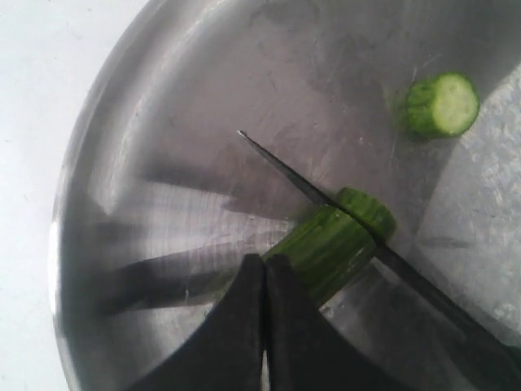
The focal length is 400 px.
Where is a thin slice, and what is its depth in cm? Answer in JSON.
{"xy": [369, 210], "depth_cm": 13.4}
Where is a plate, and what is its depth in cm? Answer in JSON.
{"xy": [163, 98], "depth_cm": 14.7}
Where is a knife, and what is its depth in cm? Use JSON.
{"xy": [284, 173], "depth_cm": 15.3}
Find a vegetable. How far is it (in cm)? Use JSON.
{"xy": [326, 245], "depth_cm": 12.7}
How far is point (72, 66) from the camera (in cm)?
14.4
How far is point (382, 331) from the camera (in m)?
0.159
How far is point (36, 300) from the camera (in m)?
0.140
